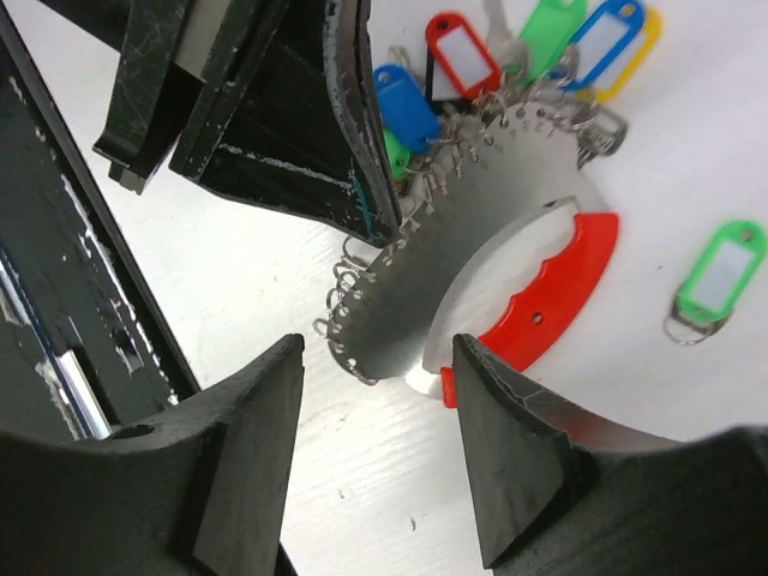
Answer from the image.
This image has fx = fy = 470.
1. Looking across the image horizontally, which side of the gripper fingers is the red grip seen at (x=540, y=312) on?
right
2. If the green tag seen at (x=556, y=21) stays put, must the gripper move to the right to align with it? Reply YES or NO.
YES
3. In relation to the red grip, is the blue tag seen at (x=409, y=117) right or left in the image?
left
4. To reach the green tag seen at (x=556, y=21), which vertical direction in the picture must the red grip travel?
up
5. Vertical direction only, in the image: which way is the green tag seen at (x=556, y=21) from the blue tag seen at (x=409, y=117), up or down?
up
